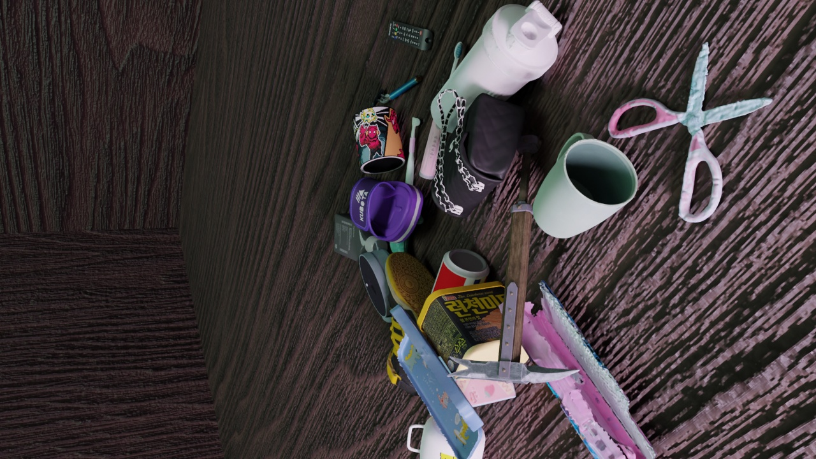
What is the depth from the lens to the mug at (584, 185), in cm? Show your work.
Edges: (612, 145), (558, 238)
Actual size across the line of sight ≈ 12.1 cm
Size in pixels = √((612 − 558)² + (238 − 145)²) = 108 px
Focal length ≈ 580 px
Depth = focal length × actual size ÷ size in pixels = 580 × 12.1 ÷ 108 = 65.0 cm
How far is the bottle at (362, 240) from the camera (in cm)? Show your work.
Edges: (336, 214), (385, 249)
Actual size across the line of sight ≈ 12.4 cm
Size in pixels = √((385 − 336)² + (249 − 214)²) = 60 px
Depth = focal length × actual size ÷ size in pixels = 580 × 12.4 ÷ 60 = 119.9 cm
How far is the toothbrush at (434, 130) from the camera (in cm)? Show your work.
Edges: (462, 42), (425, 178)
Actual size across the line of sight ≈ 22.5 cm
Size in pixels = √((462 − 425)² + (178 − 42)²) = 141 px
Depth = focal length × actual size ÷ size in pixels = 580 × 22.5 ÷ 141 = 92.6 cm
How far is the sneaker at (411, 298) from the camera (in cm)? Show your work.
Edges: (409, 253), (409, 393)
Actual size across the line of sight ≈ 23.5 cm
Size in pixels = 393 − 253 = 140 px
Depth = focal length × actual size ÷ size in pixels = 580 × 23.5 ÷ 140 = 97.4 cm
